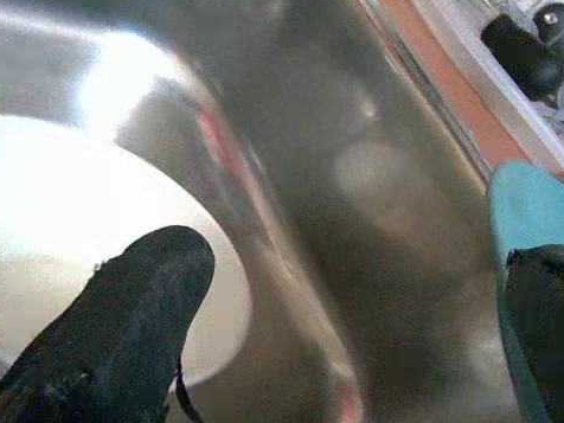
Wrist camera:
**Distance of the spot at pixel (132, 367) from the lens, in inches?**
About 2.7in from the camera.

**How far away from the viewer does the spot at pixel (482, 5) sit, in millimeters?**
The depth is 425mm.

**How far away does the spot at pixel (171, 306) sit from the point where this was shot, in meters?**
That's 0.082m.

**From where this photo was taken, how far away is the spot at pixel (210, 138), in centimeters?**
The spot at pixel (210, 138) sits about 36.0cm away.

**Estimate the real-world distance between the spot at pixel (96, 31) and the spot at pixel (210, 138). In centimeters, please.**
Approximately 10.1cm.

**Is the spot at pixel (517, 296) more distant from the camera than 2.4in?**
yes

